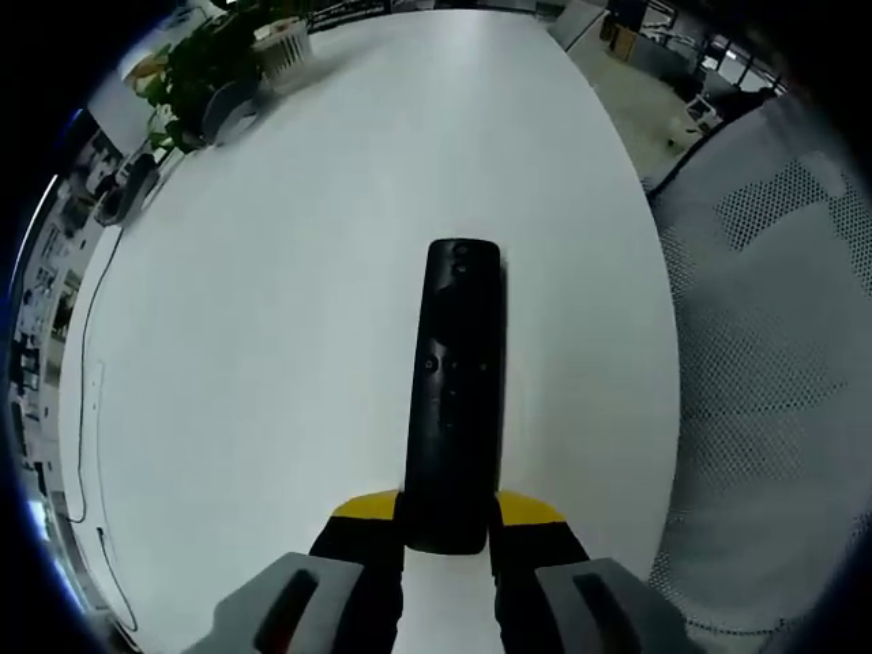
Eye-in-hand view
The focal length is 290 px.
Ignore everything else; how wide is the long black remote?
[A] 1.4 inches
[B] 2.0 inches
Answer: A
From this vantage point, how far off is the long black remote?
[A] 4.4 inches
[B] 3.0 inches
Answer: A
